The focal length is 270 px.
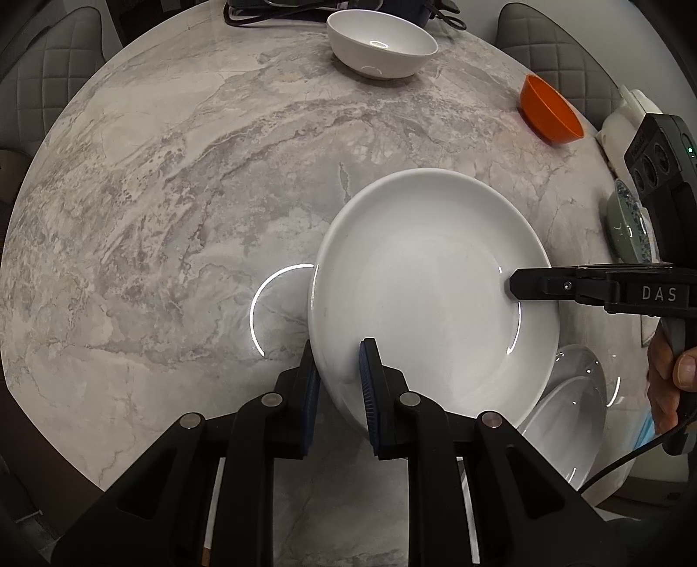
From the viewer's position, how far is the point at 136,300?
143mm

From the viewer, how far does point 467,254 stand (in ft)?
0.478

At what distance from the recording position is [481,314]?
5.63 inches

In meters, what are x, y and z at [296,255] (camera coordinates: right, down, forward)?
(-0.027, -0.015, 0.166)

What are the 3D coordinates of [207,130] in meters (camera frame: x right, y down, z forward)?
(-0.108, -0.122, 0.175)

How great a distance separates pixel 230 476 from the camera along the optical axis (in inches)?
1.81

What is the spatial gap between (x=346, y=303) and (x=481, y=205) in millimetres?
97

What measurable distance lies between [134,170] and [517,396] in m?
0.323

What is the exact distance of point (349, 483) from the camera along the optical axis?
14.0 centimetres

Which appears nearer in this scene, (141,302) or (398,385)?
(398,385)

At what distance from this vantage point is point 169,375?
0.138 m

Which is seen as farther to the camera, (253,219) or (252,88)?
(252,88)

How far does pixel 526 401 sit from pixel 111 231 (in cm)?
31.0

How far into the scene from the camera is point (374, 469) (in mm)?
144

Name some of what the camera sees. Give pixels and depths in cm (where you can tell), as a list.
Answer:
- marble table [174, 196]: 16.1 cm
- white bowl [381, 42]
- large white plate [431, 297]: 14.0 cm
- green patterned dish [627, 227]
- orange bowl [551, 109]

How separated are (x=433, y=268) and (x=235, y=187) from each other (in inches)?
5.46

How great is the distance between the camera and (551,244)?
8.12 inches

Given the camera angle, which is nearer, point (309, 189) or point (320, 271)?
point (320, 271)
